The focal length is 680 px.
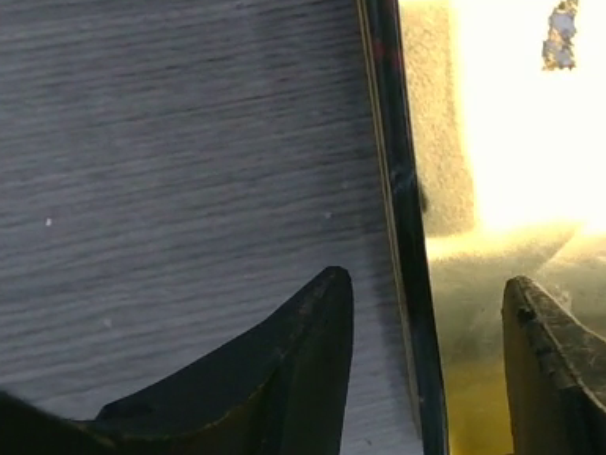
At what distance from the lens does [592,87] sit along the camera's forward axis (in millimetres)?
163

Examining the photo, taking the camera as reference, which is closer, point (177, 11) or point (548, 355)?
point (548, 355)

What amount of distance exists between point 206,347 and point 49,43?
8.5 centimetres

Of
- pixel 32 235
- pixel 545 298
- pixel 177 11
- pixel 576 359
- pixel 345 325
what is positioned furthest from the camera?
pixel 32 235

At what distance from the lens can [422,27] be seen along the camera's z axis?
15.8 centimetres

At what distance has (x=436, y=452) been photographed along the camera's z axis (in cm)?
14.6

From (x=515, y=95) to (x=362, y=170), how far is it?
4.3cm

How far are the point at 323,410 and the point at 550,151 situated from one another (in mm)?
96

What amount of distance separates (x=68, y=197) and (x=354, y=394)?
0.093 metres

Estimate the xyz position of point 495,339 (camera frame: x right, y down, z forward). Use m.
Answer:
(0.055, 0.032, 0.190)

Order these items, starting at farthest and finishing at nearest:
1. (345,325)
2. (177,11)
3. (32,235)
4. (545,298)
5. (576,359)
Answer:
1. (32,235)
2. (177,11)
3. (345,325)
4. (545,298)
5. (576,359)

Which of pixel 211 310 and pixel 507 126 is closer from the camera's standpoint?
pixel 507 126

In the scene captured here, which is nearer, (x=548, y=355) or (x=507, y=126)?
(x=548, y=355)

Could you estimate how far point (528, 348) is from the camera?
99 mm

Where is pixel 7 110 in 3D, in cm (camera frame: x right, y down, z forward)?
(-6.7, -2.7, 17.1)

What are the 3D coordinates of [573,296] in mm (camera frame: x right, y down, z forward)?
(77, 20, 185)

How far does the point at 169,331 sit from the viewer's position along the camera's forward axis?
19.2 centimetres

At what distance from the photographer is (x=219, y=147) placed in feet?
0.569

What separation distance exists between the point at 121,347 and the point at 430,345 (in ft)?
0.309

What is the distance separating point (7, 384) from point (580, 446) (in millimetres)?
170

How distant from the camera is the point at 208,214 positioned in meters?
0.180

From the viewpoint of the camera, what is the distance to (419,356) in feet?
0.452

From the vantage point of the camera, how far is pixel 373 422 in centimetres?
20.4
